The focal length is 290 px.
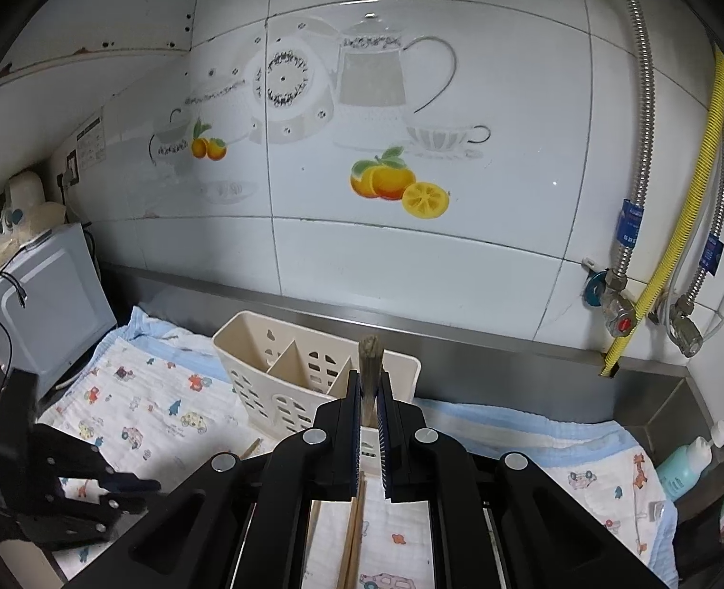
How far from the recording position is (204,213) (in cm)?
35.7

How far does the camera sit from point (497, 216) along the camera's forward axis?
257 mm

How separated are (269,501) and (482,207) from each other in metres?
0.28

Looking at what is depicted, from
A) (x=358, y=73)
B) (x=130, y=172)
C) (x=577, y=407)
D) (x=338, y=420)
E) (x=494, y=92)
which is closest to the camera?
(x=338, y=420)

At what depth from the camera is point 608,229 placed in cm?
21.7

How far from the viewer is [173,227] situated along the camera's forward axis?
0.39 m

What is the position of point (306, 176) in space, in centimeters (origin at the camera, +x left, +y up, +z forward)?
(5.9, 12.7, 29.4)

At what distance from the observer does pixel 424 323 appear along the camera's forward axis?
13.41 inches

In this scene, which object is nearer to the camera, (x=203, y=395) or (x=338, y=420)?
(x=338, y=420)

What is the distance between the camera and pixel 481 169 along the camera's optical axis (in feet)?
0.79

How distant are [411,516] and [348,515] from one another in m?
0.07

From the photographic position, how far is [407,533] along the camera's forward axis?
22.1 cm

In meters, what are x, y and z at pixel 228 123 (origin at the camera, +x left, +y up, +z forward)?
(0.159, 0.205, 0.280)

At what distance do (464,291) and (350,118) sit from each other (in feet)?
0.71

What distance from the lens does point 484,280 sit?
0.29 metres

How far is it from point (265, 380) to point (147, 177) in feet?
1.30

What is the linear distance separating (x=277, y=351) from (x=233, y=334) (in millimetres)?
53

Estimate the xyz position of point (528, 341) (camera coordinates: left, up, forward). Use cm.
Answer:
(-20.1, -5.5, 30.9)

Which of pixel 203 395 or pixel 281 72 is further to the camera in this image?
pixel 203 395

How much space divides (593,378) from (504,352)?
14.4 centimetres

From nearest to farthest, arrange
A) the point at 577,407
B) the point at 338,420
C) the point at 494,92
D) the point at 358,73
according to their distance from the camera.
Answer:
1. the point at 338,420
2. the point at 494,92
3. the point at 358,73
4. the point at 577,407

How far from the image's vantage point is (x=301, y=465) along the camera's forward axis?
0.06 metres

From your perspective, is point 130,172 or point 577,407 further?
point 130,172
